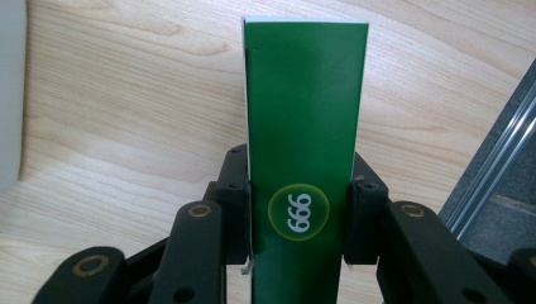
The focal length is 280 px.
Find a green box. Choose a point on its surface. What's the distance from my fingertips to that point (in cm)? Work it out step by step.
Where the fingertips would meet: at (289, 167), depth ~ 11.2 cm
Green box: at (304, 52), depth ~ 6.9 cm
Forward = object depth - fingertip depth = 6.9 - 11.2 = -4.3 cm
Right of the fingertips ~ 0.0 cm
Down from the fingertips ~ -3.1 cm
Straight-line distance = sqrt(forward**2 + right**2 + down**2) = sqrt((-4.3)**2 + 0.0**2 + (-3.1)**2) = 5.3 cm
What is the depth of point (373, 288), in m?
0.260
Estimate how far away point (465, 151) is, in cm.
21.9
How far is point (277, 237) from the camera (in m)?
0.086
